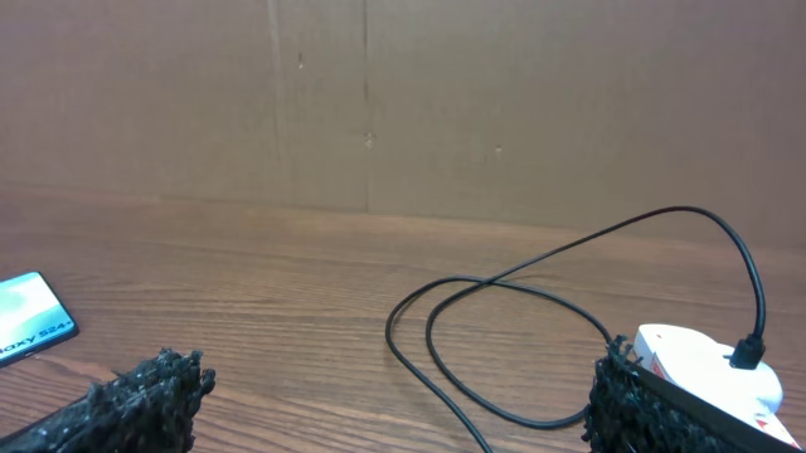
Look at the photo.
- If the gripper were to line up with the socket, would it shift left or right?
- Compared with the jaws, the socket is off to the right.
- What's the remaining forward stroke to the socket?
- The remaining forward travel before the fingers are even with the socket is 5.5 inches.
